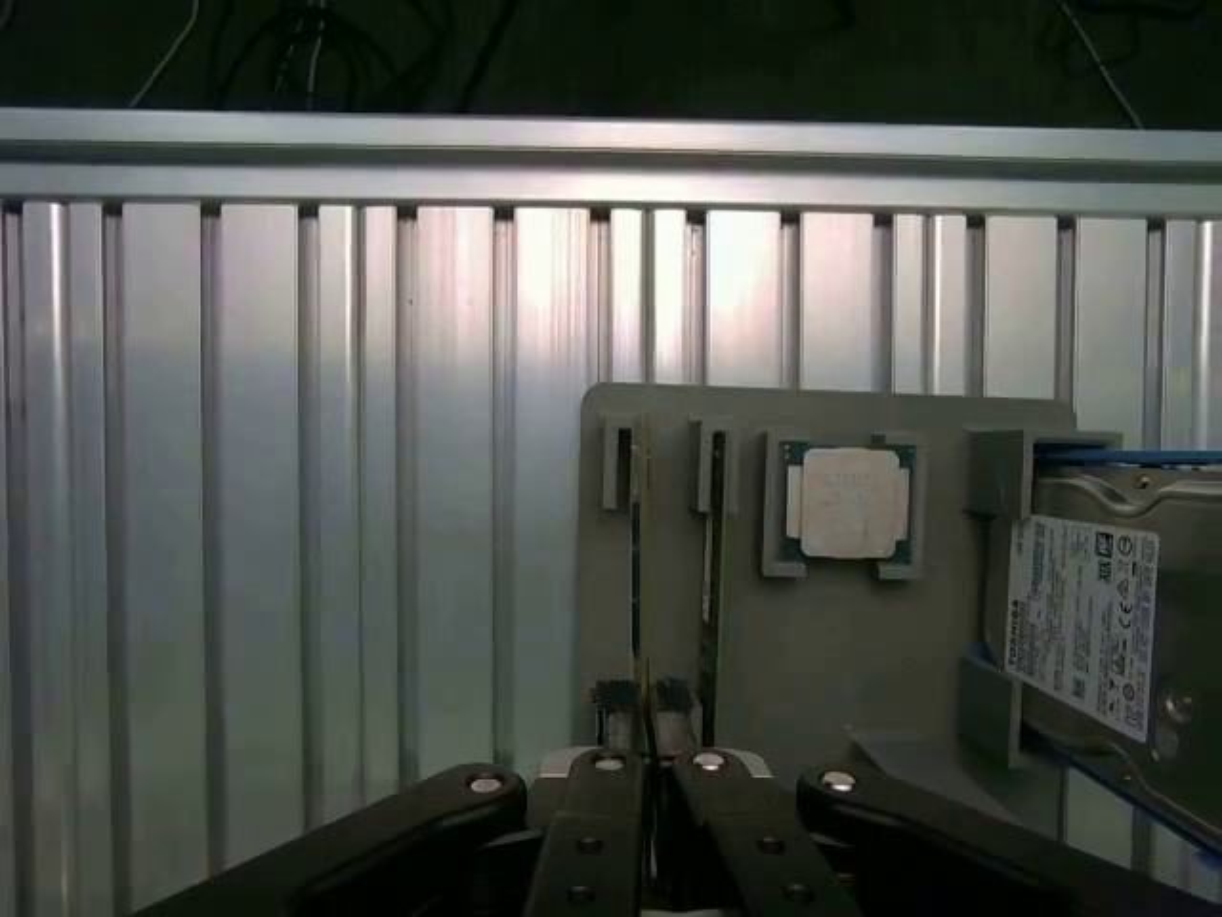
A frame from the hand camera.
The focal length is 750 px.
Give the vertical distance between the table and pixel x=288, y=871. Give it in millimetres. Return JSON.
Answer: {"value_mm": 234}
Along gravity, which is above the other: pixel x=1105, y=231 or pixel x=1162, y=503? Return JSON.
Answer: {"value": "pixel x=1162, y=503"}
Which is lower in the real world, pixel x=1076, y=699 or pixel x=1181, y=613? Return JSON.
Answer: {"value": "pixel x=1076, y=699"}
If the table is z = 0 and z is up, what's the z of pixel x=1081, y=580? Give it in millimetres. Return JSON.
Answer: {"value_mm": 73}
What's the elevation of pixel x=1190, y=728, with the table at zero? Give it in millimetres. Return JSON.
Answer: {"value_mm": 119}
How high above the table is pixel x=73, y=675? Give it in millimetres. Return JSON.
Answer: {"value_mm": 0}
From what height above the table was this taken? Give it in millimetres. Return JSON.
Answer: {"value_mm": 314}
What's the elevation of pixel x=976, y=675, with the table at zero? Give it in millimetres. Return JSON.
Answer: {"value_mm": 21}
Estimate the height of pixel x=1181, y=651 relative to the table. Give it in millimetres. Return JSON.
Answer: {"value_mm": 115}
